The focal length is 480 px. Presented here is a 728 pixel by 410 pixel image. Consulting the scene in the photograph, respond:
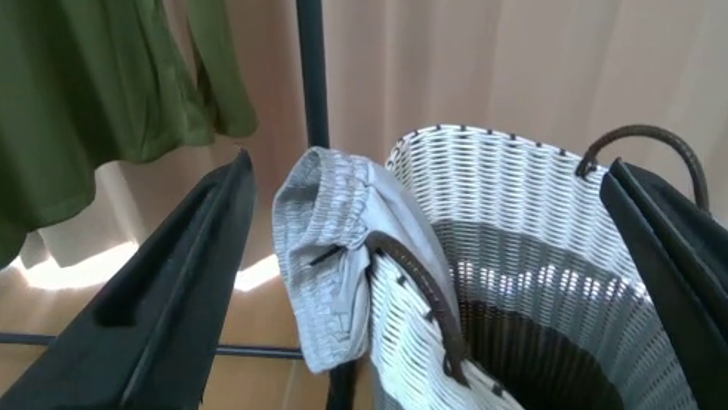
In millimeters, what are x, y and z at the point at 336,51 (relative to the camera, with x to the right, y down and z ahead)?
(-39, -232, 726)

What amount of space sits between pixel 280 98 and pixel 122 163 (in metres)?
0.303

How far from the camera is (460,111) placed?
0.770m

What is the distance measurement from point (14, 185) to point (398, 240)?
42.0 cm

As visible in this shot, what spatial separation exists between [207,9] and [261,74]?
20.4cm

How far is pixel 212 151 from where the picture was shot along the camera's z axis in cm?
83.2

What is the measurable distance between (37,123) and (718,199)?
1039 millimetres

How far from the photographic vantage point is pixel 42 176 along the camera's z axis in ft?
1.734

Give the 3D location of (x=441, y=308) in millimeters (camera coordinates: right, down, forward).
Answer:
(53, 70, 323)

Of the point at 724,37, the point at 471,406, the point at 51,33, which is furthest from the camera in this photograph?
the point at 724,37

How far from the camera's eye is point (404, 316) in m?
0.399

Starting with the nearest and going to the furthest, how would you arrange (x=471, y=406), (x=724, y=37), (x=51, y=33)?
(x=471, y=406), (x=51, y=33), (x=724, y=37)

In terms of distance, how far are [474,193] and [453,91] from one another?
19.2cm

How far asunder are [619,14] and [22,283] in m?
1.144

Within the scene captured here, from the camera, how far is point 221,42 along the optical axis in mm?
576

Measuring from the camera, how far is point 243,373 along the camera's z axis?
0.813 meters

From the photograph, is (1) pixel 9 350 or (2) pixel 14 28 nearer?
(2) pixel 14 28

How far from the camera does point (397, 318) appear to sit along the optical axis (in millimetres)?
409

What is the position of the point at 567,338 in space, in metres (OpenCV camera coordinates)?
(0.286, 0.186, 0.654)

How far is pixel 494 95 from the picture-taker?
75.2 cm

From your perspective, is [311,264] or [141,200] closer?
[311,264]

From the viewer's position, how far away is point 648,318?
20.61 inches

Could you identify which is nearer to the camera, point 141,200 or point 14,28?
point 14,28
